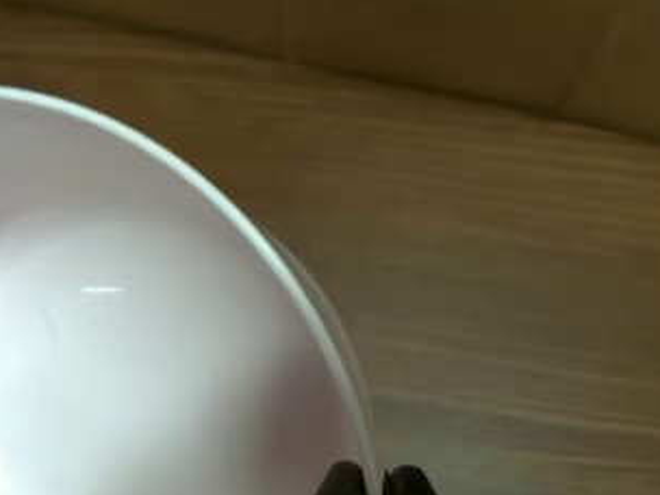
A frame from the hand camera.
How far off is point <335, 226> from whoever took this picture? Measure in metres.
~0.332 m
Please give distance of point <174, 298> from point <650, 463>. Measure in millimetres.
~246 mm
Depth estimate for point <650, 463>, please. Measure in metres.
~0.289 m
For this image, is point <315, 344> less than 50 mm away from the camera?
no
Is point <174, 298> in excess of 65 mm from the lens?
yes
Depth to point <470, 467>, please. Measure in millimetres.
~287 mm
